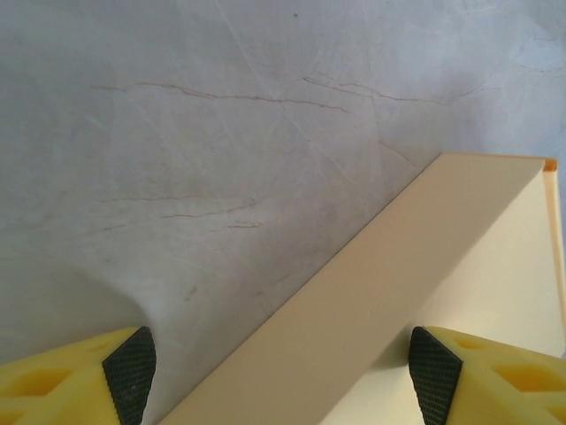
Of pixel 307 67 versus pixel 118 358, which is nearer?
pixel 118 358

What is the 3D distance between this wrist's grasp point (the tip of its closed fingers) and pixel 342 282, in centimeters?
3.1

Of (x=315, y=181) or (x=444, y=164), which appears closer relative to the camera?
(x=315, y=181)

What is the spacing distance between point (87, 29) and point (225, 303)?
79mm

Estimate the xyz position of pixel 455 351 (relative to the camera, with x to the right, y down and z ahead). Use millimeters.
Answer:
(38, 29, 73)

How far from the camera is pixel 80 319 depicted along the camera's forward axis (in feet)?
0.280

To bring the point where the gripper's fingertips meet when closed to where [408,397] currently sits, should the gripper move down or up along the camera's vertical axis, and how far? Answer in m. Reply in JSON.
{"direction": "down", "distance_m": 0.017}

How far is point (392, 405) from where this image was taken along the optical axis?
94 millimetres

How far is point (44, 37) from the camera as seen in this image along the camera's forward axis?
68 millimetres

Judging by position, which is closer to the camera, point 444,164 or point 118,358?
point 118,358

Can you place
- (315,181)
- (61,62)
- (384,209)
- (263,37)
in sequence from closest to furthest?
(61,62)
(263,37)
(315,181)
(384,209)

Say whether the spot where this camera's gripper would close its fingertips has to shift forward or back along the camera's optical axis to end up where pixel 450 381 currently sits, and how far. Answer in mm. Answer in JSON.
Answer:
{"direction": "back", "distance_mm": 20}

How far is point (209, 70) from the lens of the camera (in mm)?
86

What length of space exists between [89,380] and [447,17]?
156 mm

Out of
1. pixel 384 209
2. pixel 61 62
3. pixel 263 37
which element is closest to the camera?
pixel 61 62

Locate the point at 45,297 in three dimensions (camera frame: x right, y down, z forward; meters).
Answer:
(-0.054, 0.019, 0.080)

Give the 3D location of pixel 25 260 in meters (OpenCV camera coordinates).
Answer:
(-0.056, 0.010, 0.076)

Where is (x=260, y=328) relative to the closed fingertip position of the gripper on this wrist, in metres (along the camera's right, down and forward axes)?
(-0.007, 0.002, 0.022)

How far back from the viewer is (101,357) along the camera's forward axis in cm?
7.2

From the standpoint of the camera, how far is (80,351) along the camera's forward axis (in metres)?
0.075

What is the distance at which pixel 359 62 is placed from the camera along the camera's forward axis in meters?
0.111

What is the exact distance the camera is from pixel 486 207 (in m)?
0.110

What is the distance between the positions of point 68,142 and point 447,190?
11.8 cm

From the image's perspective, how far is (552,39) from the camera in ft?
0.566

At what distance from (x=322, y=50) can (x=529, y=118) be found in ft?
0.469

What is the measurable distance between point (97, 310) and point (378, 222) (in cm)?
9.6

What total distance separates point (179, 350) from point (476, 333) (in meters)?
0.095
